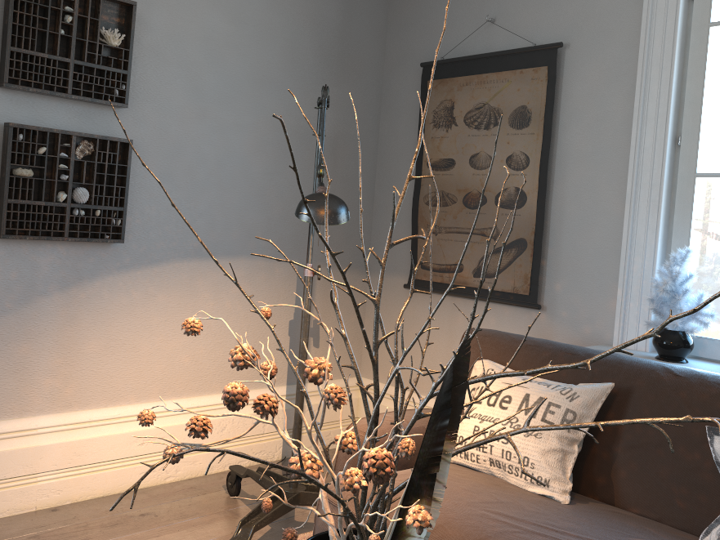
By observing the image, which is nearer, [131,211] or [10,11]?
[10,11]

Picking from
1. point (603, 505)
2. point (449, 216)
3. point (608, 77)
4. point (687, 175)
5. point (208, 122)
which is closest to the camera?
point (603, 505)

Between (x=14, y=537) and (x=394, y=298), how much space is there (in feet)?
6.63

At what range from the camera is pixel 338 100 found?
366cm

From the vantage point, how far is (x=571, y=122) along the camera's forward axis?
10.0ft

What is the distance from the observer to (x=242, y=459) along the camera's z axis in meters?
3.42

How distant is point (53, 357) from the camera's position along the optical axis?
9.17ft

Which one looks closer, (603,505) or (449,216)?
(603,505)

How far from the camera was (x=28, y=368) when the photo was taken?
273 centimetres

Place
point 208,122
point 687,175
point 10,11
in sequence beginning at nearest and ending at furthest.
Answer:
point 10,11
point 687,175
point 208,122

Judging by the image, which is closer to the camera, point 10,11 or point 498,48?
point 10,11

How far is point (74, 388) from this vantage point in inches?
113

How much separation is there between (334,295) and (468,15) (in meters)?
2.83

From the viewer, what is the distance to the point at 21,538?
253 centimetres

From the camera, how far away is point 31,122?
265cm

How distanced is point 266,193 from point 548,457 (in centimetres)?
184

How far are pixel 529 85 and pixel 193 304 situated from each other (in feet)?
5.77

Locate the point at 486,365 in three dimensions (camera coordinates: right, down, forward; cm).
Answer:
(43, 33, 250)

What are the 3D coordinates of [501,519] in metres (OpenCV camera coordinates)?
(0.37, 0.65, 1.91)

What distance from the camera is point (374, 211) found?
389cm

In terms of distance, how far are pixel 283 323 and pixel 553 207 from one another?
1.39 meters

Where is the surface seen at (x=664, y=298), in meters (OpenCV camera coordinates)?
(1.11, 0.10, 2.66)

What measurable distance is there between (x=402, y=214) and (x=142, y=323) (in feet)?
4.70
